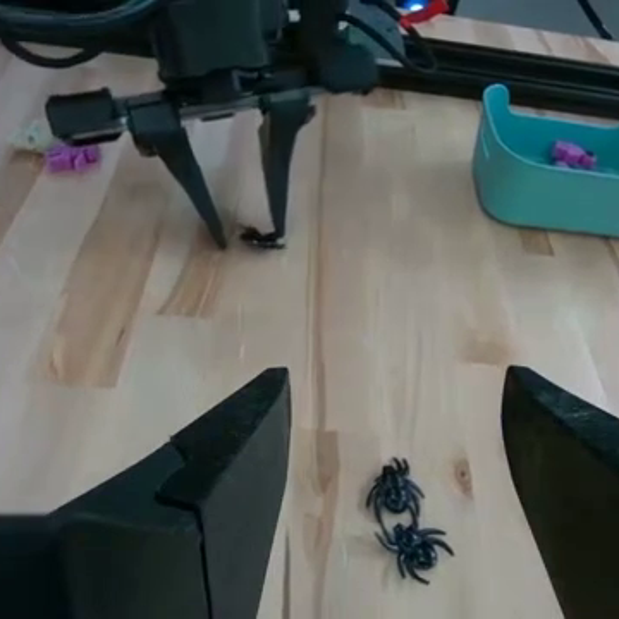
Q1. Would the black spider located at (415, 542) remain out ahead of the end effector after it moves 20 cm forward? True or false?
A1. false

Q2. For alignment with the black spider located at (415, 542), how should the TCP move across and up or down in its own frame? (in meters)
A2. right 0.016 / down 0.126

